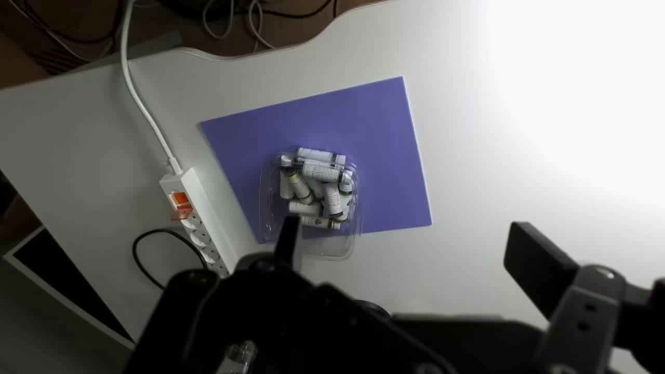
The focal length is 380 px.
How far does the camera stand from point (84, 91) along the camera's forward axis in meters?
0.616

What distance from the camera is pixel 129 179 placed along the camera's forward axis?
27.80 inches

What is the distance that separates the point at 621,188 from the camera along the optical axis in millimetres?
564

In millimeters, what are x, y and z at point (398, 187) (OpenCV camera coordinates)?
(103, -3, 622)

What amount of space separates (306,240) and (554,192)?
1.383 feet

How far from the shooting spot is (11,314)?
102.1 centimetres

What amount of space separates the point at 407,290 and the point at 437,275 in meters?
0.071

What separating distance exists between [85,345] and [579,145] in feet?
4.280

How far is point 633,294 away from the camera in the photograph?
0.114 meters

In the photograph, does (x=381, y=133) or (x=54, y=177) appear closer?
(x=381, y=133)

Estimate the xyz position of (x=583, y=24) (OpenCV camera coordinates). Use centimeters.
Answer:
(29.7, -19.7, 45.7)

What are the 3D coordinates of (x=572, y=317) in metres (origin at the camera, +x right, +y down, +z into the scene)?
(0.055, 0.030, 0.088)

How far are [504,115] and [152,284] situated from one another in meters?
0.802

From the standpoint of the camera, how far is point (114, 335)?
3.335ft

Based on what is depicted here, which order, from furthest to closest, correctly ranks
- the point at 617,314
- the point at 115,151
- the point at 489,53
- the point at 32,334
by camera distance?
the point at 32,334 > the point at 115,151 > the point at 489,53 > the point at 617,314

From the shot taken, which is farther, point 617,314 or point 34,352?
point 34,352

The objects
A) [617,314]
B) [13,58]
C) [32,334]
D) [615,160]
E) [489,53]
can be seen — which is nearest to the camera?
[617,314]

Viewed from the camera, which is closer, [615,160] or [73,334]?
[615,160]

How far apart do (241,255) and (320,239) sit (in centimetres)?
17.5

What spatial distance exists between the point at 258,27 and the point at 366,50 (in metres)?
1.022

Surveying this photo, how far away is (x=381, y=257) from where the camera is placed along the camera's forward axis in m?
0.713

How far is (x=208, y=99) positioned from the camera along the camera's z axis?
0.591 m

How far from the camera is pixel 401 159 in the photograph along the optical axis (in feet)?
1.947
